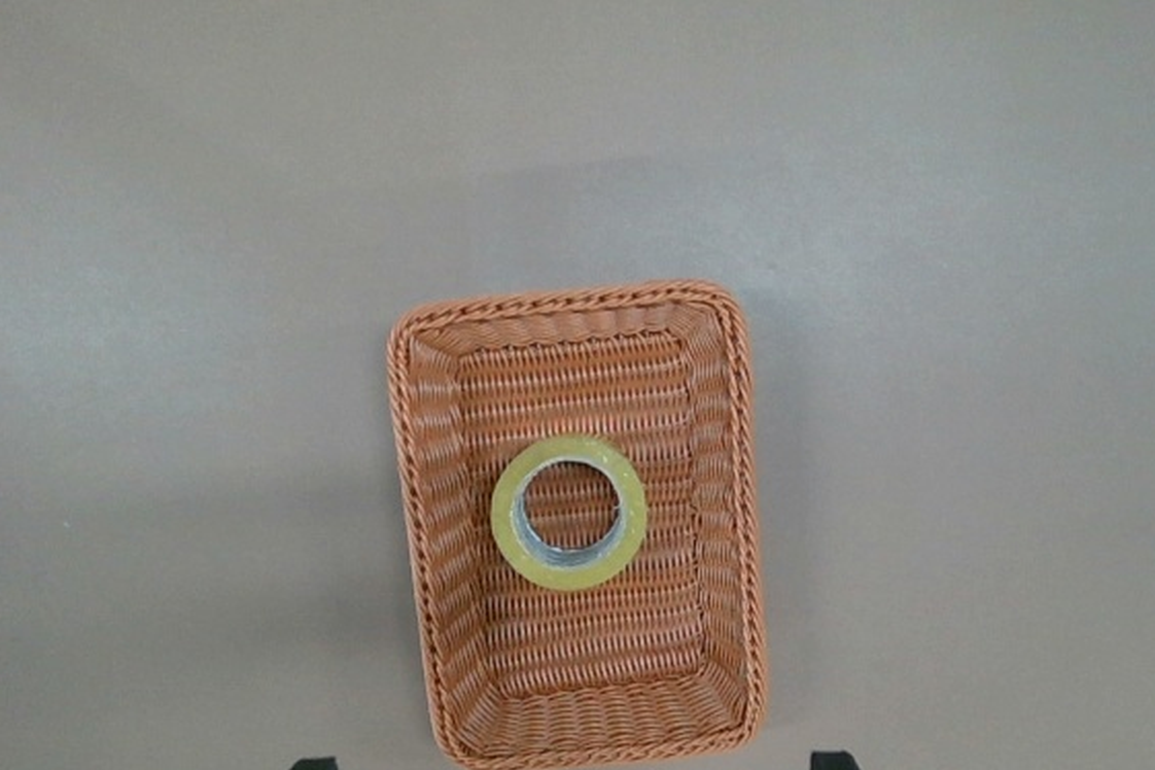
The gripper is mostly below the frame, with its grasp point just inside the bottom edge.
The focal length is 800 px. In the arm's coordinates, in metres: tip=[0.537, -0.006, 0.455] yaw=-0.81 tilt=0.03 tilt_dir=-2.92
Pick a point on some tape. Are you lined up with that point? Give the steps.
Tape: at (567, 569)
Going straight down, the gripper lands at: (618, 479)
Offset right in the picture: about -0.037 m
Offset up in the picture: about -0.063 m
Picture right, in the arm's axes = (cos(yaw), sin(yaw)) = (cos(-0.81), sin(-0.81)) = (0.689, -0.724)
Picture up, in the arm's axes = (-sin(yaw), cos(yaw)) = (0.724, 0.689)
Move = offset right * picture right + offset up * picture up = -0.037 * (0.689, -0.724) + (-0.063) * (0.724, 0.689) = (-0.071, -0.017) m
Goal = tip + move = (0.537, -0.006) + (-0.071, -0.017) = (0.466, -0.023) m
Length of the move = sqrt((-0.071)^2 + (-0.017)^2) = 0.073 m
Lined up (within 0.02 m)? 0.073 >= 0.02, so no
